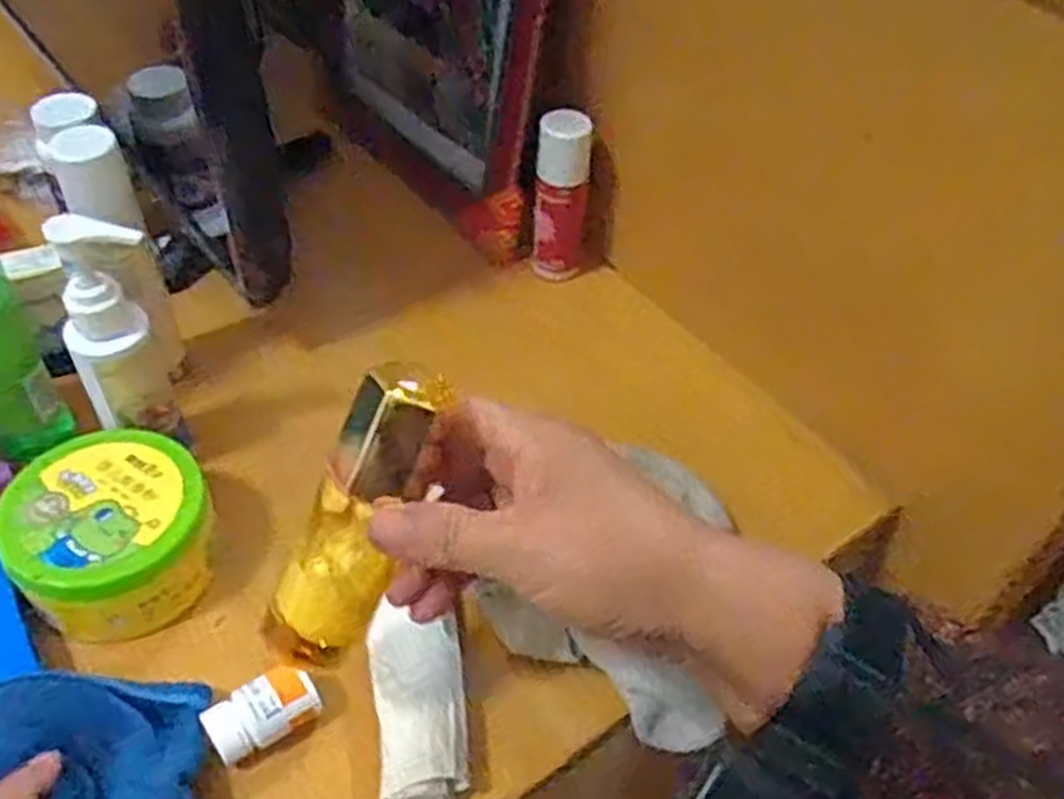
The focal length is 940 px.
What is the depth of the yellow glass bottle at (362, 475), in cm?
35.1
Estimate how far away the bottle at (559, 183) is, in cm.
63.2
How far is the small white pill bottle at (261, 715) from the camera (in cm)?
42.6
